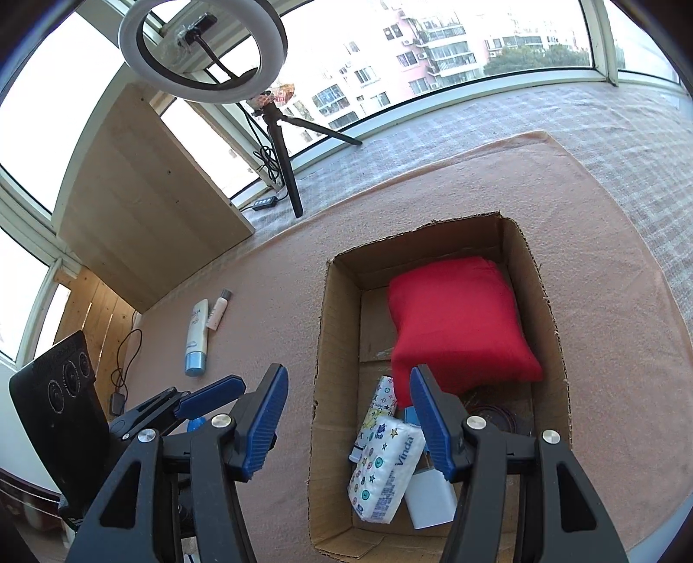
proximity winner the cardboard box at (554, 347) vs the red cushion at (459, 321) = The cardboard box
lens-to-point (411, 282) distance = 8.5 in
line length the red cushion at (459, 321) to the cardboard box at (554, 347) = 2.8 in
Euclidean distance point (263, 277) to point (412, 271) = 10.2 in
